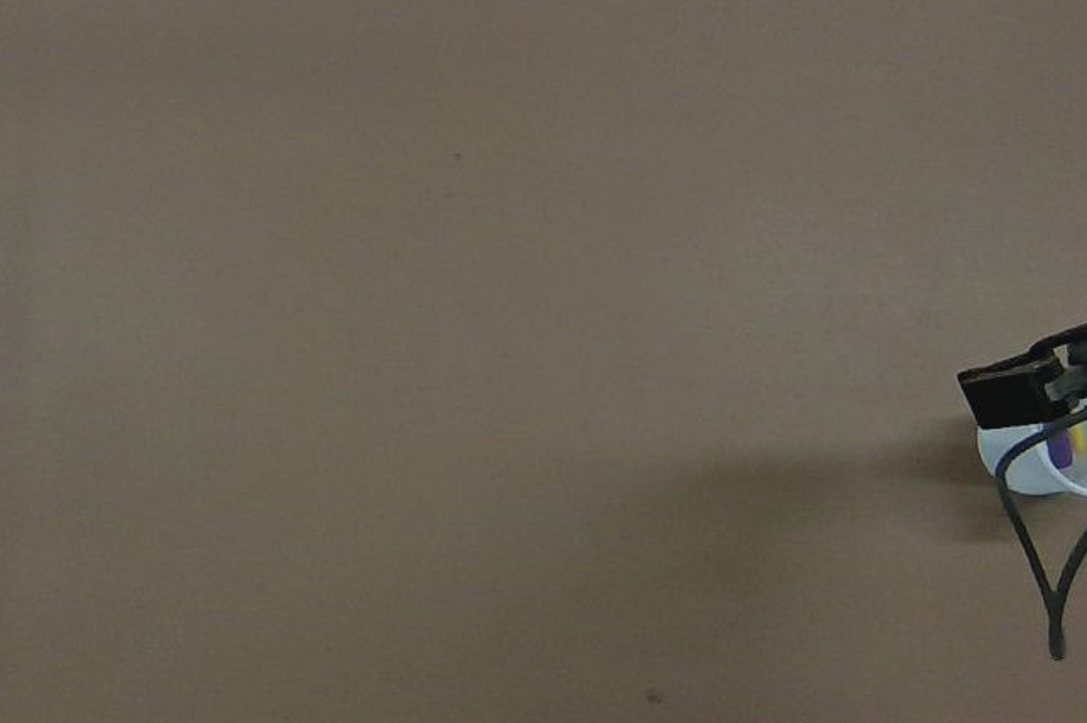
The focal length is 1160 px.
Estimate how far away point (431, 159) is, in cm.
91.0
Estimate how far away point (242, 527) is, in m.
0.862
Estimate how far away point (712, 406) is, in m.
0.885
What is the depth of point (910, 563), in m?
0.861
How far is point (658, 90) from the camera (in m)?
0.923
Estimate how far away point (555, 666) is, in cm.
85.3
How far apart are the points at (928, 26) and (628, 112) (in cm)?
25.4
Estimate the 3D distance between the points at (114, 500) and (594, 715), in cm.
38.9
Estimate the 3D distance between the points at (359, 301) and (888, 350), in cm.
40.9
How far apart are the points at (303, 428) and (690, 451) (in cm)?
29.5
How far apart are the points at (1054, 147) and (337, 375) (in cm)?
59.5
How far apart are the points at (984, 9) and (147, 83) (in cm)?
67.3
